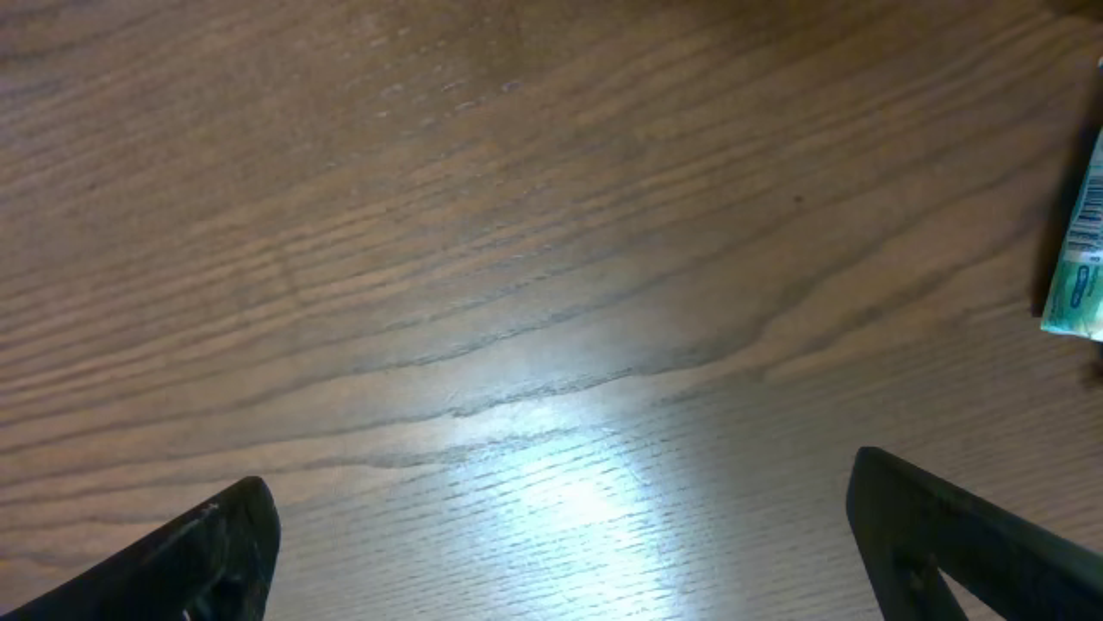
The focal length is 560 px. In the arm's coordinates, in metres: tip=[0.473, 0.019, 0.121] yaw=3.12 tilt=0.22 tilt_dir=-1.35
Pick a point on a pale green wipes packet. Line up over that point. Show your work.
Pale green wipes packet: pixel (1074, 313)
Going straight down, the gripper lands at: (565, 326)
Error right in the image ≈ 0.181 m
Error up in the image ≈ 0.012 m
Image right, in the arm's axes = (cos(yaw), sin(yaw)) = (cos(3.12), sin(3.12)) = (-1.000, 0.022)
Image up, in the arm's axes = (-sin(yaw), cos(yaw)) = (-0.022, -1.000)
Move = error right × image right + error up × image up = 0.181 × (-1.000, 0.022) + 0.012 × (-0.022, -1.000) = (-0.181, -0.008) m
New position = tip + move = (0.473, 0.019) + (-0.181, -0.008) = (0.292, 0.011) m
Length of the move = √((-0.181)² + (-0.008)²) = 0.181 m
Lined up before the move (within 0.02 m)? 0.181 ≥ 0.02, so no
